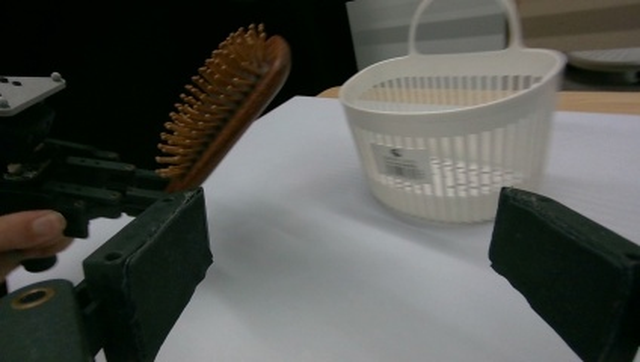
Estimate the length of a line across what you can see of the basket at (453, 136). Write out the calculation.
Actual span ≈ 14.1 cm
Edges: (344, 111), (553, 111)
Span in pixels = 553 - 344 = 209 px
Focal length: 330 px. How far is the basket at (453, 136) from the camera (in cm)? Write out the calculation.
Depth = focal length × actual span / span in pixels = 330 × 14.1 / 209 = 22.3 cm
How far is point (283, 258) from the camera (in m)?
0.278
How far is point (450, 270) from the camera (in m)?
0.222
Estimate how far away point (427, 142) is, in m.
0.213
